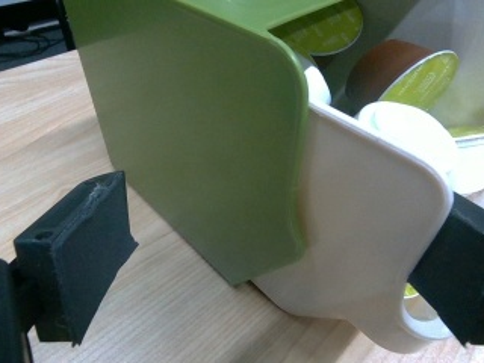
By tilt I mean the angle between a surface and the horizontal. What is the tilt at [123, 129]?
Roughly 89 deg
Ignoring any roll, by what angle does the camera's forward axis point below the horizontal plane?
Roughly 46 deg
